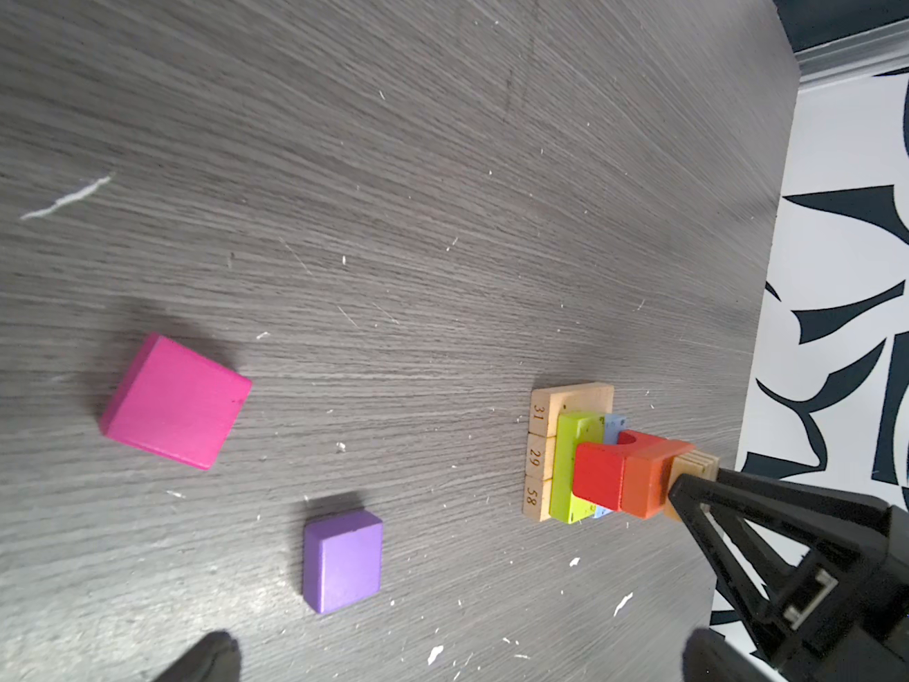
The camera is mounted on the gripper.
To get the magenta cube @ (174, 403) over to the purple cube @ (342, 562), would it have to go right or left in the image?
right
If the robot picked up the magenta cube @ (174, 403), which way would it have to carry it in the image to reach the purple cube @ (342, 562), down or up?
down
